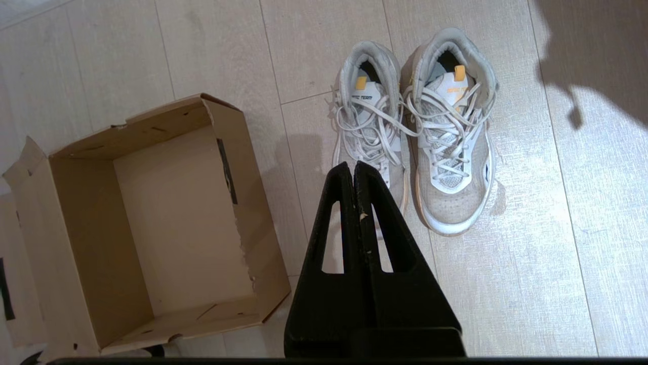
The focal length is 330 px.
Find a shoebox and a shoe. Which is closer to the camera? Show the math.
Shoebox: at (143, 212), depth: about 65.5 cm
Shoe: at (451, 92), depth: about 42.6 cm
Depths: 42.6 < 65.5
Closer to the camera: shoe
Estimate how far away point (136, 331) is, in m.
0.590
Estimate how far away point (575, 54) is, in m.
0.452
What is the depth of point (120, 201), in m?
0.651
